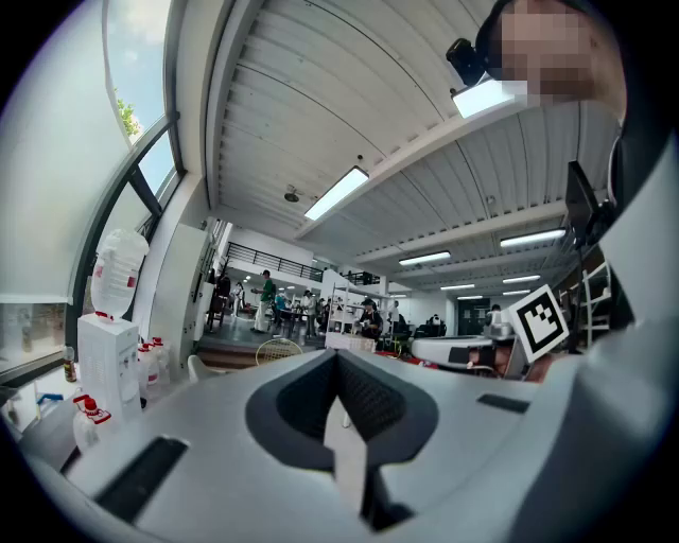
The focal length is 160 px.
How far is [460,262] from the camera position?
12.619 ft

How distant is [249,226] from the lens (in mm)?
2966

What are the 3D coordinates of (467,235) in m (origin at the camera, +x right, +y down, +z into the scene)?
(2.321, -0.654, 2.358)

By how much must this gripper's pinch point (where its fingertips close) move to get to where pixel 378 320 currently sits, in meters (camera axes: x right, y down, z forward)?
(0.770, 0.867, 2.803)

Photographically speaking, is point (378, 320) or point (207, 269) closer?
point (207, 269)

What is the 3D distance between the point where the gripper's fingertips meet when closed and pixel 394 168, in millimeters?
1850

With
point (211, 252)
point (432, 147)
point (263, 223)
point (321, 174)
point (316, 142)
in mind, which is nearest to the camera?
point (432, 147)

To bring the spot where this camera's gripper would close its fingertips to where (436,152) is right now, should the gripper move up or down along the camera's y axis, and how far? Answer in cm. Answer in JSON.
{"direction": "up", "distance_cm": 135.1}

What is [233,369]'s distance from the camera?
204.6cm

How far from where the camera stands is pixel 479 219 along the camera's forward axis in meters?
2.103

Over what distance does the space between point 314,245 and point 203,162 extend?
9.165ft

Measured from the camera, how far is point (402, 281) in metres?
4.830

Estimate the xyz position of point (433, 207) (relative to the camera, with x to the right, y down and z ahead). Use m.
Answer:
(1.480, -1.007, 2.147)

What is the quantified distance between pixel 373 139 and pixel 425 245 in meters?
2.324

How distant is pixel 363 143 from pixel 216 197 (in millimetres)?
2638

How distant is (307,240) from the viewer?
12.243 feet

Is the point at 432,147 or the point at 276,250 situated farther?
the point at 276,250

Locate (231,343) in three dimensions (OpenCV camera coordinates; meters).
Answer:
(-2.005, 1.347, 2.578)

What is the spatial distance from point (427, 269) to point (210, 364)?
545.2 centimetres

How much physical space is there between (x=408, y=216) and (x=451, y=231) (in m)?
0.934

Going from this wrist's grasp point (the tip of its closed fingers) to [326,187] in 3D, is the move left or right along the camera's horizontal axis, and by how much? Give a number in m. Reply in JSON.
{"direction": "left", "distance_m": 0.166}

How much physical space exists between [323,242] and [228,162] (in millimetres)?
2618

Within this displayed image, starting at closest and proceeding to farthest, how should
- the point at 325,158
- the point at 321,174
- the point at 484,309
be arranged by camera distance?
the point at 325,158 < the point at 321,174 < the point at 484,309

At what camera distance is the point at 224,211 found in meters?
2.707

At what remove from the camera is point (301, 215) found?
2.927 metres

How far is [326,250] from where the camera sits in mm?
4056
